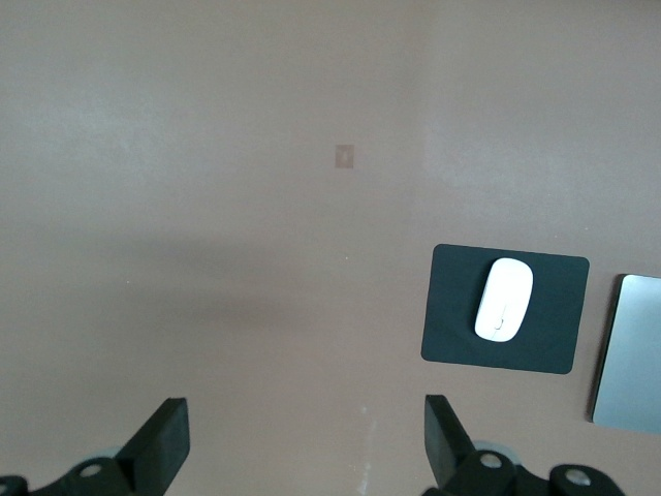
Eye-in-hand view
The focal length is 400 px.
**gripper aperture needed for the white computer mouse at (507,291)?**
about 57mm

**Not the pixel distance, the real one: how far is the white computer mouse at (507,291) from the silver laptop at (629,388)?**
about 221mm

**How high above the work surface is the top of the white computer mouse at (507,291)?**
about 22mm

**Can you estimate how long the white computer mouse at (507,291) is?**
about 109mm

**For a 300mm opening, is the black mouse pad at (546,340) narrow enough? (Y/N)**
Y

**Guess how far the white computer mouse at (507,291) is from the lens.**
about 514mm

